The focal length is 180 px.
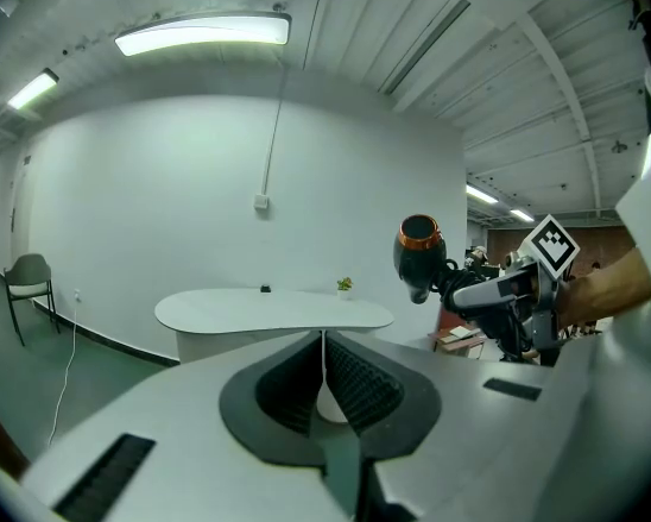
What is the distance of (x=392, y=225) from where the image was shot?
4.499 ft

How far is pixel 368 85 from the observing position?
118.4 cm

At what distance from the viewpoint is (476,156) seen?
1903 millimetres

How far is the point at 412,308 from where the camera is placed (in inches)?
59.21

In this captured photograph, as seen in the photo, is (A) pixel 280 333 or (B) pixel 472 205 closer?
(A) pixel 280 333

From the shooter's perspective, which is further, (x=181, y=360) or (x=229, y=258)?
(x=229, y=258)

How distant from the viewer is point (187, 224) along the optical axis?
3.309 feet

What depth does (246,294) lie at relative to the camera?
1038mm

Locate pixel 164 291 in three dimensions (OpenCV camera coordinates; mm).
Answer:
(-1135, 239, 1014)

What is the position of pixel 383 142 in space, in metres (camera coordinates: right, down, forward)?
(0.489, -0.991, 1.281)

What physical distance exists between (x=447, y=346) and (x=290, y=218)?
1.561 meters

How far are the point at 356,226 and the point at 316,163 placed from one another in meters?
0.547

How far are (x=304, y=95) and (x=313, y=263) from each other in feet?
4.364

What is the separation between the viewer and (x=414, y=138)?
4.444 feet

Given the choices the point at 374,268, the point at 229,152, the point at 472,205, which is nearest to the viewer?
the point at 229,152

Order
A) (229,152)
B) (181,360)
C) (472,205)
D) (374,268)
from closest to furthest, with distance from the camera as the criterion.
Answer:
(181,360) → (229,152) → (374,268) → (472,205)

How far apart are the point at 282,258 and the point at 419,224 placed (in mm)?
1048

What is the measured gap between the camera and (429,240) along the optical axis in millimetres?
222

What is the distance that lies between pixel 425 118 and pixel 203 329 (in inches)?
94.74

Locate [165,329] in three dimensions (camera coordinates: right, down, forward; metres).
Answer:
(-1.174, 0.533, 1.030)

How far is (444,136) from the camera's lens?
145.2 cm

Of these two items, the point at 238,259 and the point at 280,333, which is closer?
the point at 280,333

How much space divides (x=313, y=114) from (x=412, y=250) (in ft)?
4.688
